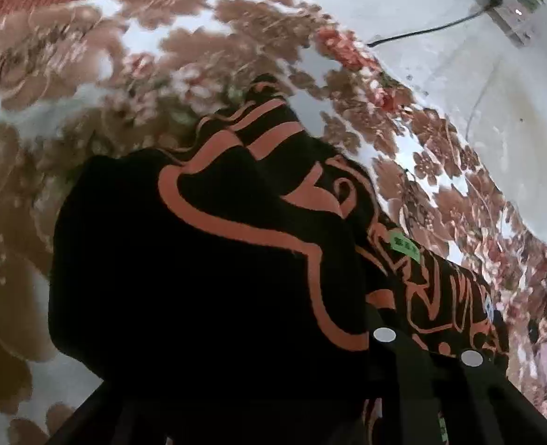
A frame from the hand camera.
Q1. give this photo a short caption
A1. crumpled dark cloth on floral fabric

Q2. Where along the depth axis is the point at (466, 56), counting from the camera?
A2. Approximately 537 millimeters.

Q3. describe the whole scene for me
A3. a bunched-up black piece of fabric with orange-red line patterns and a small green patch sits on a fabric surface printed with brown and reddish flowers. dark gripper parts with round grey spots poke in at the lower right. a paler area and a thin dark cord-like thing are visible near the top right.

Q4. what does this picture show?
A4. a crumpled black cloth with orange-red stripes lies on floral-patterned fabric, with dark gripper parts at the bottom edge.

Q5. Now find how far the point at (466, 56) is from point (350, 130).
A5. They're about 471 millimeters apart.

